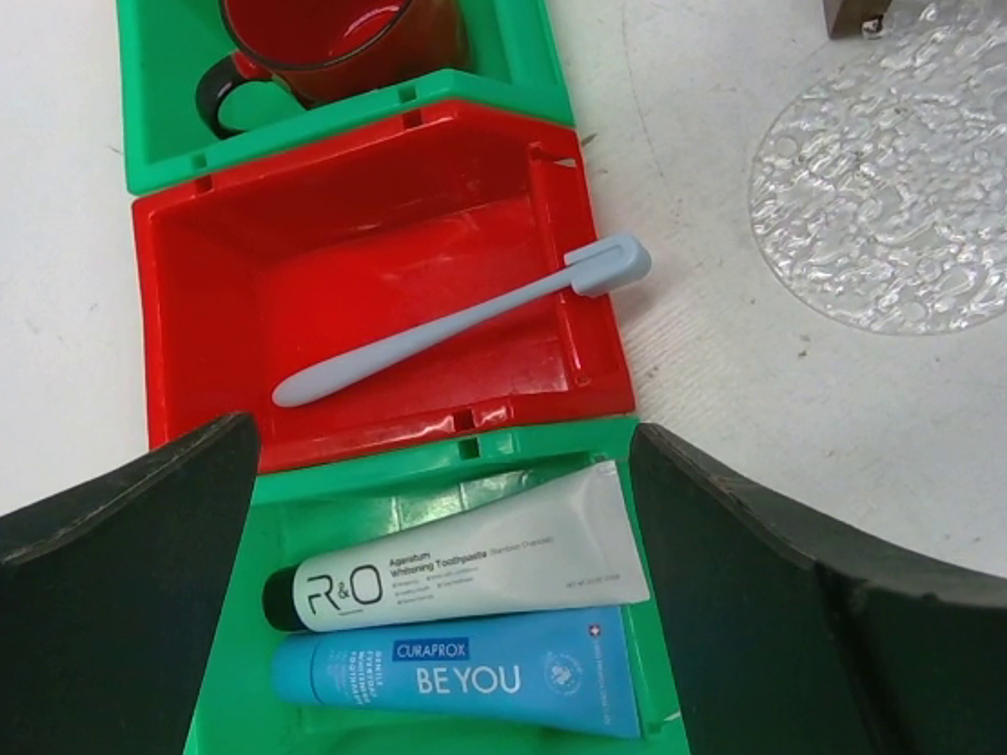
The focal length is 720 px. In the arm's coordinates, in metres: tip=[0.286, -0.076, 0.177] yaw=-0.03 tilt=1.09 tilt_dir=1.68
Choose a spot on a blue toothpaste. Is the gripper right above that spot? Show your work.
Blue toothpaste: at (537, 668)
Where the gripper would land: (526, 456)
Offset right in the image ≈ -0.002 m
Offset up in the image ≈ -0.075 m
Image right, in the arm's axes = (cos(yaw), sin(yaw)) = (cos(-0.03), sin(-0.03)) = (1.000, -0.030)
Image up, in the arm's axes = (-sin(yaw), cos(yaw)) = (0.030, 1.000)
Move = offset right × image right + offset up × image up = -0.002 × (1.000, -0.030) + (-0.075) × (0.030, 1.000) = (-0.004, -0.075) m
New position = tip + move = (0.286, -0.076) + (-0.004, -0.075) = (0.282, -0.151) m
Length of the move = √((-0.004)² + (-0.075)²) = 0.075 m
Lined up (within 0.02 m)? 0.075 ≥ 0.02, so no
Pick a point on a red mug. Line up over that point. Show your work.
Red mug: at (342, 9)
Where the gripper would land: (526, 456)
Offset right in the image ≈ -0.094 m
Offset up in the image ≈ 0.210 m
Image right, in the arm's axes = (cos(yaw), sin(yaw)) = (cos(-0.03), sin(-0.03)) = (1.000, -0.030)
Image up, in the arm's axes = (-sin(yaw), cos(yaw)) = (0.030, 1.000)
Move = offset right × image right + offset up × image up = -0.094 × (1.000, -0.030) + 0.210 × (0.030, 1.000) = (-0.088, 0.213) m
New position = tip + move = (0.286, -0.076) + (-0.088, 0.213) = (0.198, 0.137) m
Length of the move = √((-0.088)² + 0.213²) = 0.230 m
Lined up to begin with (within 0.02 m)? 0.230 ≥ 0.02, so no
